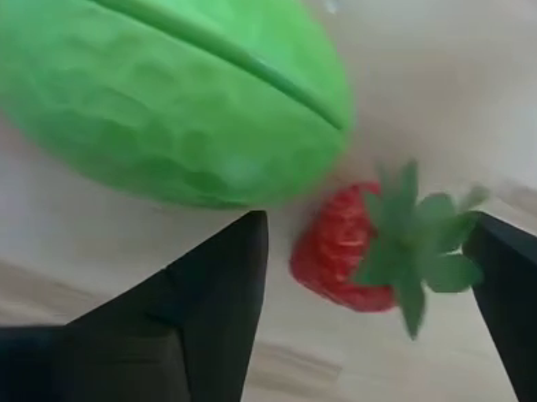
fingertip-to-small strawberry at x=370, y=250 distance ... 1 cm
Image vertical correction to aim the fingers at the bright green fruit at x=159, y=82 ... up
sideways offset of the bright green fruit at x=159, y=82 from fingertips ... left 4 cm
